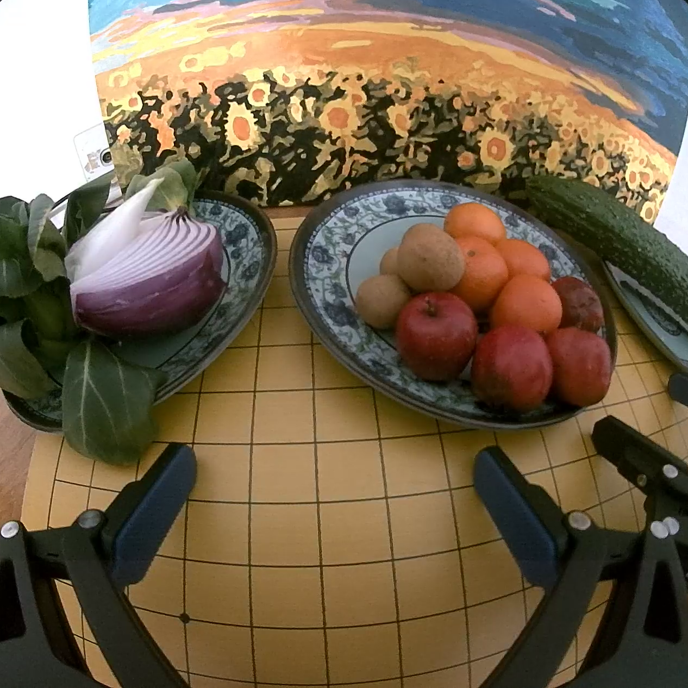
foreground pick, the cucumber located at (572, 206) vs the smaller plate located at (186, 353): The smaller plate
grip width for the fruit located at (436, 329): 1.1 inches
